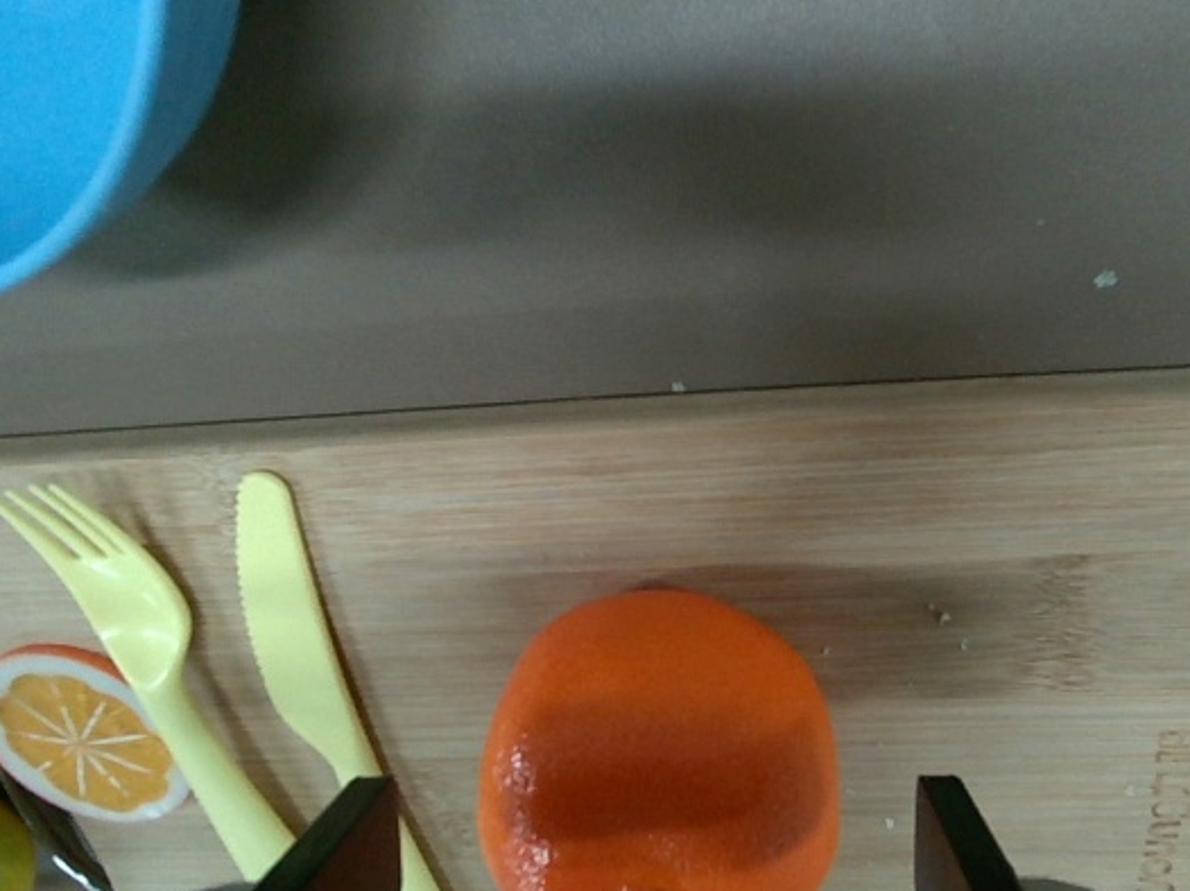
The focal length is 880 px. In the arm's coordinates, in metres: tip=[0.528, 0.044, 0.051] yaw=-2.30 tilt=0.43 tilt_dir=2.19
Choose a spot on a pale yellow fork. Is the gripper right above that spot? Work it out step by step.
Pale yellow fork: pixel (125, 616)
Spot straight below the gripper: (660, 795)
Offset right in the picture ≈ -0.131 m
Offset up in the picture ≈ 0.007 m
Picture right, in the arm's axes = (cos(yaw), sin(yaw)) = (cos(-2.30), sin(-2.30)) = (-0.666, -0.746)
Picture up, in the arm's axes = (-sin(yaw), cos(yaw)) = (0.746, -0.666)
Move = offset right · picture right + offset up · picture up = -0.131 · (-0.666, -0.746) + 0.007 · (0.746, -0.666) = (0.092, 0.093) m
New position = tip + move = (0.528, 0.044) + (0.092, 0.093) = (0.620, 0.137) m
Length of the move = √(0.092² + 0.093²) = 0.131 m
Lined up (within 0.02 m)? 0.131 ≥ 0.02, so no
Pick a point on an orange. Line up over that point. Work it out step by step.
Orange: pixel (661, 772)
Spot straight below the gripper: (660, 795)
Offset right in the picture ≈ 0.001 m
Offset up in the picture ≈ 0.011 m
Picture right, in the arm's axes = (cos(yaw), sin(yaw)) = (cos(-2.30), sin(-2.30)) = (-0.666, -0.746)
Picture up, in the arm's axes = (-sin(yaw), cos(yaw)) = (0.746, -0.666)
Move = offset right · picture right + offset up · picture up = 0.001 · (-0.666, -0.746) + 0.011 · (0.746, -0.666) = (0.008, -0.008) m
New position = tip + move = (0.528, 0.044) + (0.008, -0.008) = (0.536, 0.036) m
Length of the move = √(0.008² + (-0.008)²) = 0.011 m
Lined up already (within 0.02 m)? 0.011 < 0.02, so yes
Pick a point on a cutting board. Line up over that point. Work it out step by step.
Cutting board: pixel (1071, 568)
Spot straight below the gripper: (660, 795)
Offset right in the picture ≈ 0.081 m
Offset up in the picture ≈ 0.024 m
Picture right, in the arm's axes = (cos(yaw), sin(yaw)) = (cos(-2.30), sin(-2.30)) = (-0.666, -0.746)
Picture up, in the arm's axes = (-sin(yaw), cos(yaw)) = (0.746, -0.666)
Move = offset right · picture right + offset up · picture up = 0.081 · (-0.666, -0.746) + 0.024 · (0.746, -0.666) = (-0.036, -0.076) m
New position = tip + move = (0.528, 0.044) + (-0.036, -0.076) = (0.492, -0.032) m
Length of the move = √((-0.036)² + (-0.076)²) = 0.084 m
Lined up already (within 0.02 m)? 0.084 ≥ 0.02, so no
